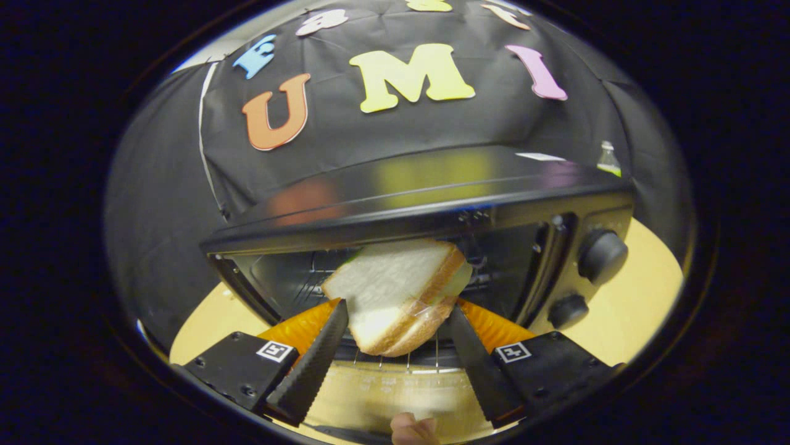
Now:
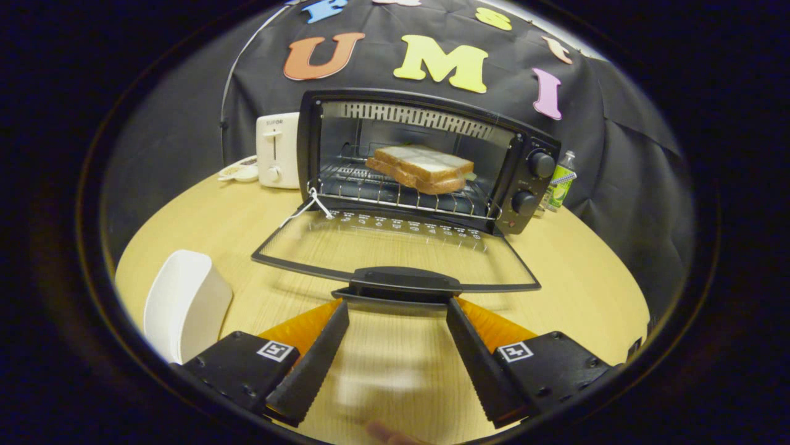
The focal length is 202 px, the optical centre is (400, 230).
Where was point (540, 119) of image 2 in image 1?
[546, 104]
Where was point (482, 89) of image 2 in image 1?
[470, 91]
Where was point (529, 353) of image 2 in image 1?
on the gripper
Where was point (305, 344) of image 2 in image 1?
on the gripper
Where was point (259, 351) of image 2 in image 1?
on the gripper
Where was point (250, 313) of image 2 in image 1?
out of view
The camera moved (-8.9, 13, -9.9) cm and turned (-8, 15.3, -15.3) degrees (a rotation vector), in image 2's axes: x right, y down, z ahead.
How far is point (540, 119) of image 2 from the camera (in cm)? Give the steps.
Match in image 1: (546, 104)
Lens distortion: too large to triangulate
Estimated depth: about 54.5 cm
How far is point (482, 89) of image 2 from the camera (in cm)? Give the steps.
Match in image 1: (470, 91)
Lens distortion: too large to triangulate
Estimated depth: about 51.4 cm
